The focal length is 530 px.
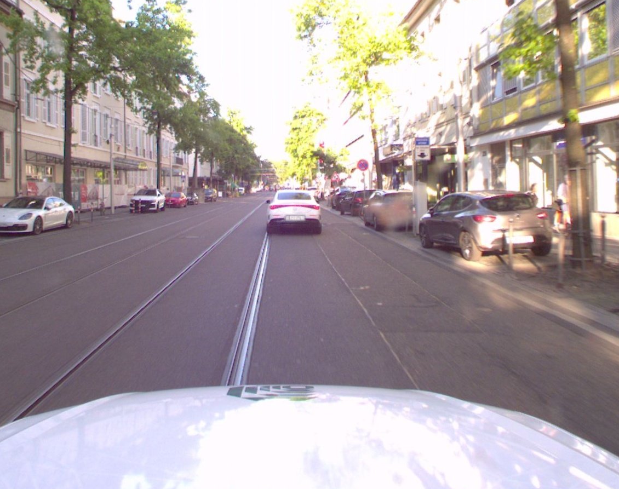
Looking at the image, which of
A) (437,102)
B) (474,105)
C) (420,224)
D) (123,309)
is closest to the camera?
(123,309)

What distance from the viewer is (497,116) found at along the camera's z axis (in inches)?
834

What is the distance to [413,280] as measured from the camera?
903 centimetres

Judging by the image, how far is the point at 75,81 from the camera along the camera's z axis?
76.0 feet

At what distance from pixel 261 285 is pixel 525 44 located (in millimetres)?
5958

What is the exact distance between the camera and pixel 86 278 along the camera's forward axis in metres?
9.19

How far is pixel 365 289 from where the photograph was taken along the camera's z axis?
26.9 feet

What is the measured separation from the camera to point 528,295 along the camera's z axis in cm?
796

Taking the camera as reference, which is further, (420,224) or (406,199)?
(406,199)

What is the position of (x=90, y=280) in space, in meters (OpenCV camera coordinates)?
(-3.82, 0.61, 9.02)

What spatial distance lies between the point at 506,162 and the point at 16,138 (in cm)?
2448

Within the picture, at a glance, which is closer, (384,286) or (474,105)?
(384,286)

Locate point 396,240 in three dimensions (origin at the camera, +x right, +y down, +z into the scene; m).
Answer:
(2.45, -0.17, 15.84)

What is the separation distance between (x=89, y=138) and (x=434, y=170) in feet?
82.3

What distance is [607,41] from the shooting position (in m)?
14.1

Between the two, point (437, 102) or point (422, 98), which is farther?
point (422, 98)

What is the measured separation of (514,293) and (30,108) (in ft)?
97.8

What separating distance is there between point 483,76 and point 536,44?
14.5 meters

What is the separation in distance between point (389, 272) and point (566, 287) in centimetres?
278

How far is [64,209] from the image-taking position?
849 inches

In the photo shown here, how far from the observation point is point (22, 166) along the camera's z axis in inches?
1100

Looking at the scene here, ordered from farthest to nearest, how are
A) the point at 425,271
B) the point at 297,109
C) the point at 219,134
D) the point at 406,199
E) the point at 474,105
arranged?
the point at 297,109
the point at 219,134
the point at 474,105
the point at 406,199
the point at 425,271

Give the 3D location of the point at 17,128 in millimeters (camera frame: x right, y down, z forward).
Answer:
(-16099, -6238, 27399)
